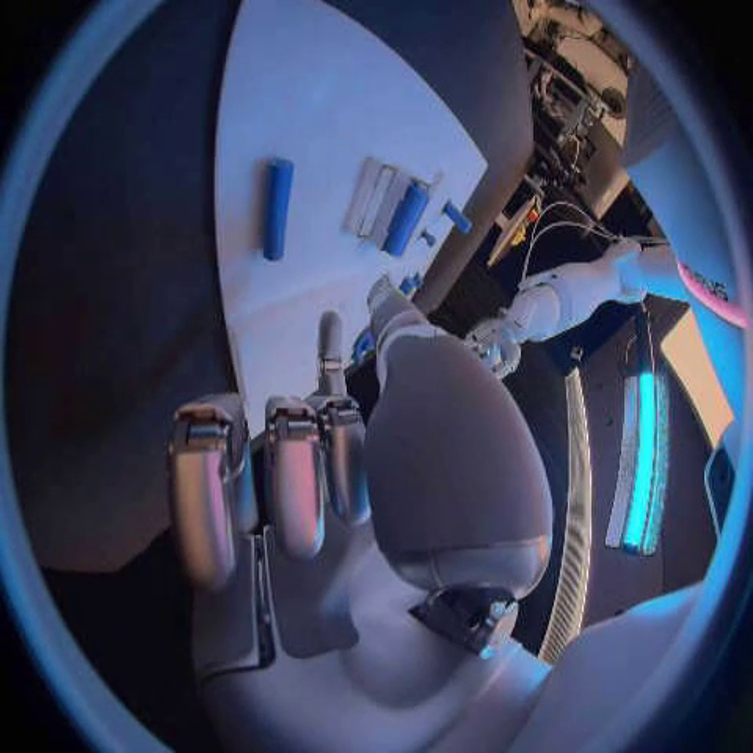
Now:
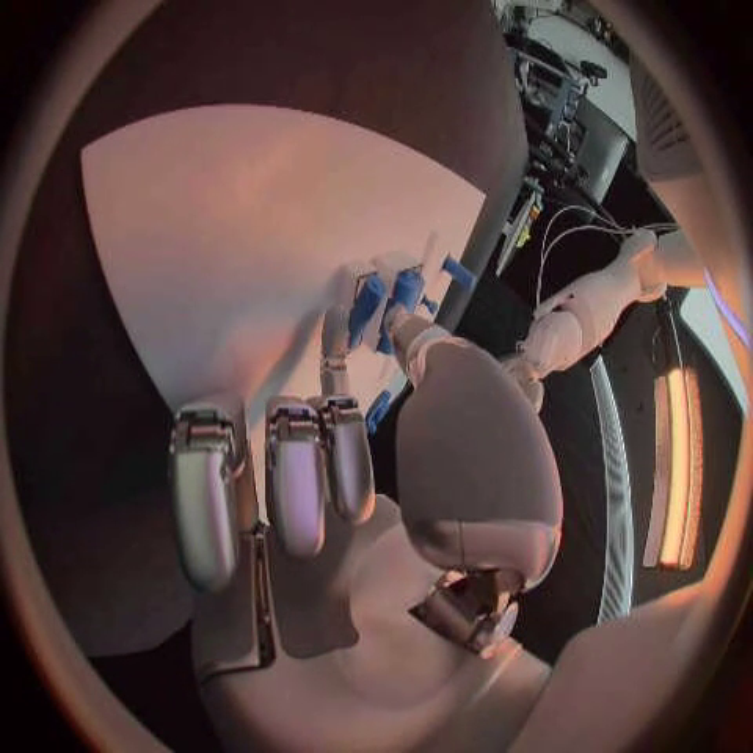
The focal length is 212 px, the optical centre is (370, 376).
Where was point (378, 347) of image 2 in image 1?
[384, 247]
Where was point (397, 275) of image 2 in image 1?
[410, 181]
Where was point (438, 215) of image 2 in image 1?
[446, 159]
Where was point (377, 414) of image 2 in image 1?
[365, 344]
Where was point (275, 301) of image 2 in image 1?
[319, 156]
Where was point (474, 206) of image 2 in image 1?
[477, 168]
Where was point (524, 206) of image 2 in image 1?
[523, 206]
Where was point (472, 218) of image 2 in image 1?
[473, 181]
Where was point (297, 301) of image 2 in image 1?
[333, 167]
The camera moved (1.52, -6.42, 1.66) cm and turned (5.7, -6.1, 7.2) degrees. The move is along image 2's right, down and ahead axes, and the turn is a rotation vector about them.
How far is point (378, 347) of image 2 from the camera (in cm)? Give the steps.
Match in image 1: (384, 247)
Lens distortion: too large to triangulate
Estimated depth ≈ 18.4 cm
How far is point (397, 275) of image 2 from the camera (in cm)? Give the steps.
Match in image 1: (410, 181)
Lens distortion: too large to triangulate
Estimated depth ≈ 14.1 cm
